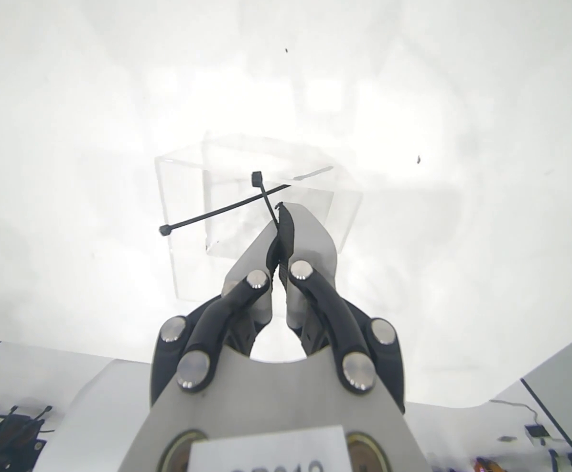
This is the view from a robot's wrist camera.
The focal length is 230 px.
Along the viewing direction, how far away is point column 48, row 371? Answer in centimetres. 211.3 cm
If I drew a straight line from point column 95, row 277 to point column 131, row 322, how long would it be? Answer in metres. 0.065 m
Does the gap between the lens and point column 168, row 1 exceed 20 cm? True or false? false
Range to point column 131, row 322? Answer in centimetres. 23.5 cm
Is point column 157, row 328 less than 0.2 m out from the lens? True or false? false
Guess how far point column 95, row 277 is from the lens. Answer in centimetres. 20.0 cm
